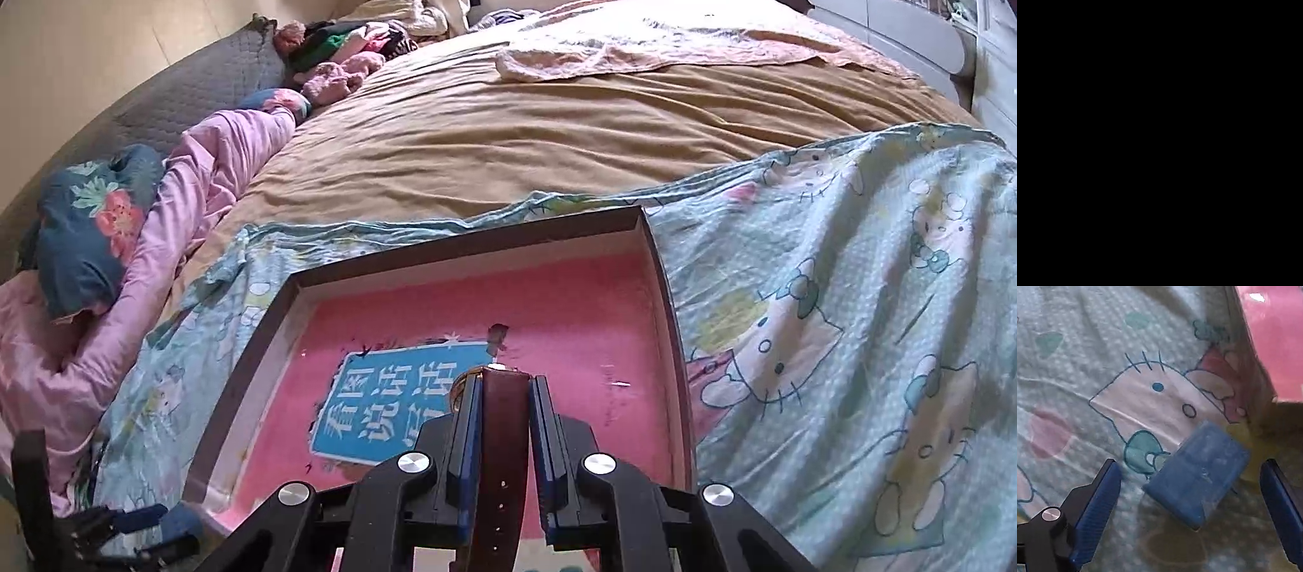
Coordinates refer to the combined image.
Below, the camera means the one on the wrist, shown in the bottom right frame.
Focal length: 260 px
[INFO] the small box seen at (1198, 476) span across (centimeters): 3
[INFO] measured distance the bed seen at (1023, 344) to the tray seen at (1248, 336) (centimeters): 16
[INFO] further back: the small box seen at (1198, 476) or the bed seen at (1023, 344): bed
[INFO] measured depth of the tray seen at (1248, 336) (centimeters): 13
